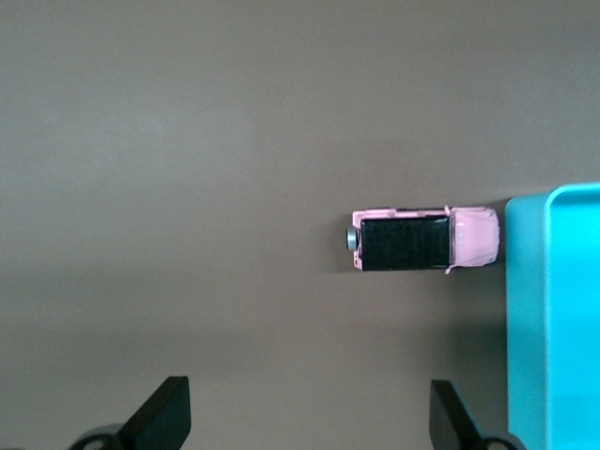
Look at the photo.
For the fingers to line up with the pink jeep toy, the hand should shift eight centimetres to the right.
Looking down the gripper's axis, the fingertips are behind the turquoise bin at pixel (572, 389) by fourteen centimetres.
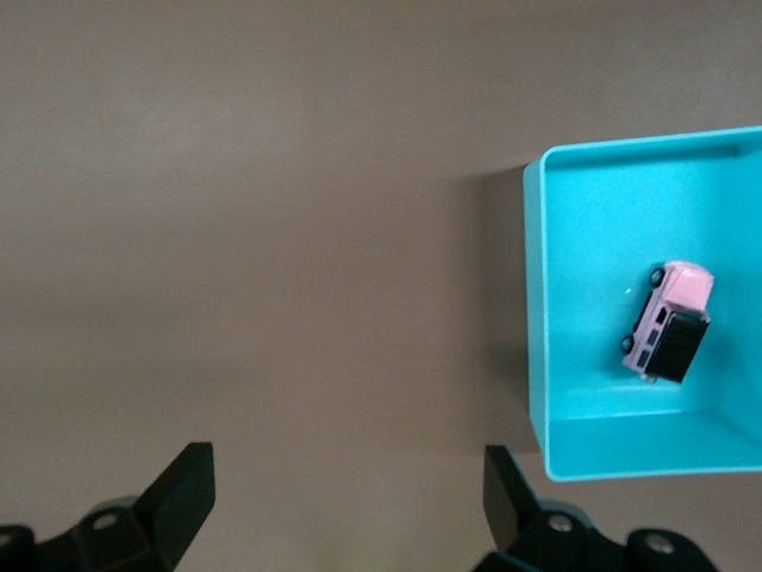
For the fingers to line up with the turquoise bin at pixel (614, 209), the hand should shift twenty-four centimetres to the right.
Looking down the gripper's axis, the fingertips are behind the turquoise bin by thirty centimetres.
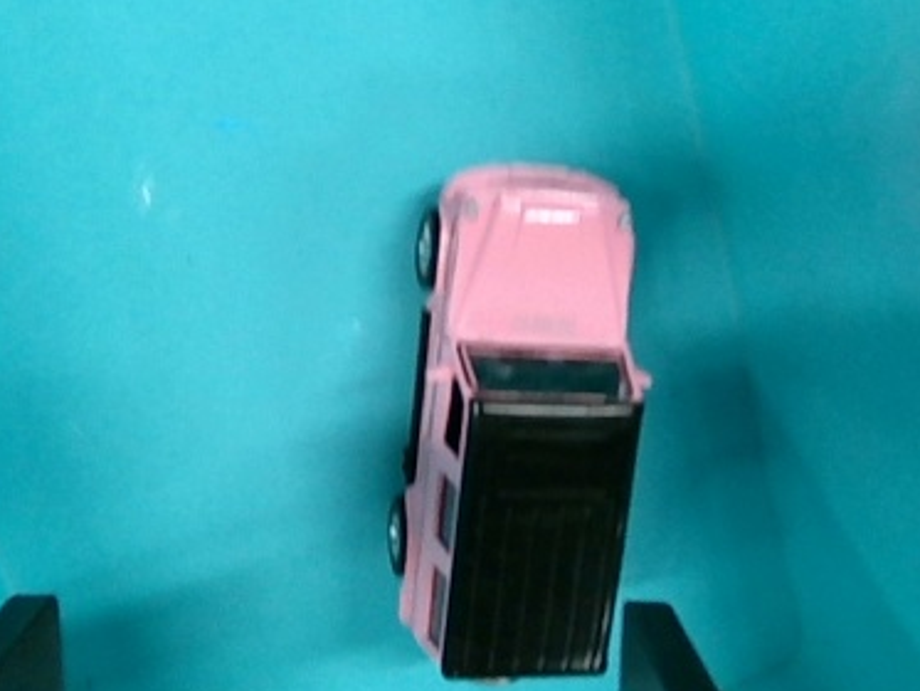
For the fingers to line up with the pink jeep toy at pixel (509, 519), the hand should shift three centimetres to the right.
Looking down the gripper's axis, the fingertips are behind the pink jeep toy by two centimetres.
